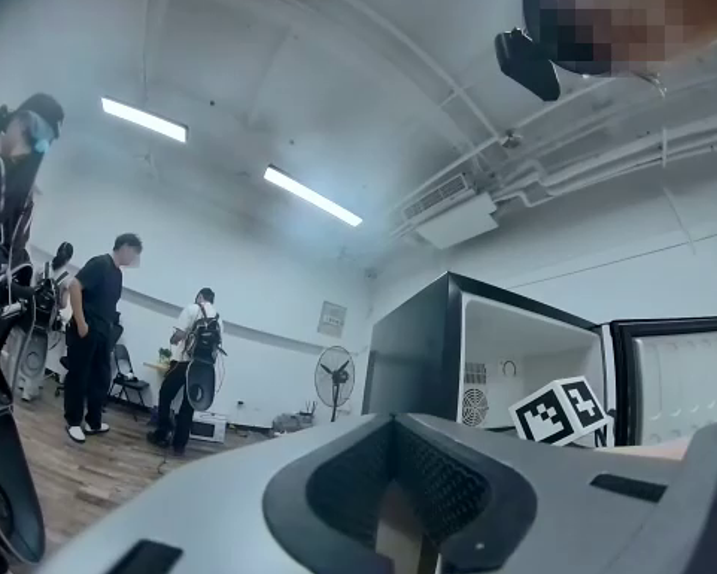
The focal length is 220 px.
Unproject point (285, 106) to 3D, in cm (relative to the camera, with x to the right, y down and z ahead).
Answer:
(-85.9, -195.6, 211.5)

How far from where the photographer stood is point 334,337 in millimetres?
4089

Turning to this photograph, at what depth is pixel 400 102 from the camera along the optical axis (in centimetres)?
187.9

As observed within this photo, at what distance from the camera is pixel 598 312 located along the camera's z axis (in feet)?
4.351

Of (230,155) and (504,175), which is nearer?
(504,175)

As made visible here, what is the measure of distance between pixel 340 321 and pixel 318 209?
201.1cm

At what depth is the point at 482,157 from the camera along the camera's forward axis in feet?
6.493

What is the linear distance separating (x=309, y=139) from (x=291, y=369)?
3.352m

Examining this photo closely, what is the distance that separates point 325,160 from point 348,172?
0.324 metres

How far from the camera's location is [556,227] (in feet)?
6.219

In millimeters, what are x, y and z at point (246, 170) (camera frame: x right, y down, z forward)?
(-1622, -1645, 2966)

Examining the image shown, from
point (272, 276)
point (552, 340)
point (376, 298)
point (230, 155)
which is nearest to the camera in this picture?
point (552, 340)

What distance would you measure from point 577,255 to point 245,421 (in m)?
4.935

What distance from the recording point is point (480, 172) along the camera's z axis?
2.087 metres

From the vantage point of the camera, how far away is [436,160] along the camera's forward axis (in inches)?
94.16

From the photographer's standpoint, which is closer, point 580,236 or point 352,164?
point 580,236

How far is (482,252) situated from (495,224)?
50.3 centimetres

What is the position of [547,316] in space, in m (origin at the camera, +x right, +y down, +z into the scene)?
(0.293, 0.044, 0.273)

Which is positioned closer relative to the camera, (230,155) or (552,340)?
(552,340)

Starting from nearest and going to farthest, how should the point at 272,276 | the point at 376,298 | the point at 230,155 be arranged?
the point at 230,155, the point at 272,276, the point at 376,298

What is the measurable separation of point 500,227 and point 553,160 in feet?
3.535

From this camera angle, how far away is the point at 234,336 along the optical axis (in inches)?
129.81

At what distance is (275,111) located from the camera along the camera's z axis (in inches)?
85.52
